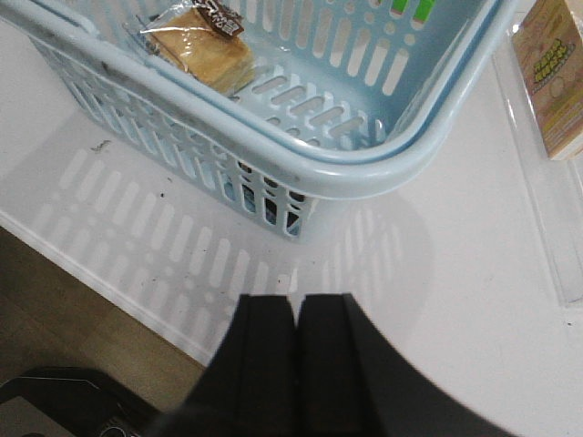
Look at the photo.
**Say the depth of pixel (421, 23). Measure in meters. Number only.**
0.359

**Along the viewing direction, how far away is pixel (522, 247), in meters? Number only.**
0.397

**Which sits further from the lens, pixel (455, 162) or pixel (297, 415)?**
pixel (455, 162)

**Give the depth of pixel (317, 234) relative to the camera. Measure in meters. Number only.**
0.349

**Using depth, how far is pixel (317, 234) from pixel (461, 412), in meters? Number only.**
0.281

